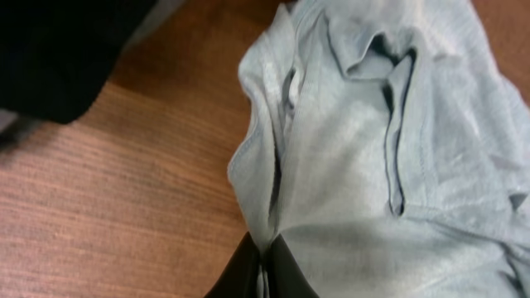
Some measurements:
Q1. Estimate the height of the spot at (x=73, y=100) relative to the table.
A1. 34 millimeters.

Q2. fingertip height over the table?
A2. 57 millimeters.

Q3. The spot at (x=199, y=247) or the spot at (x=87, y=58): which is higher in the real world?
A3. The spot at (x=87, y=58).

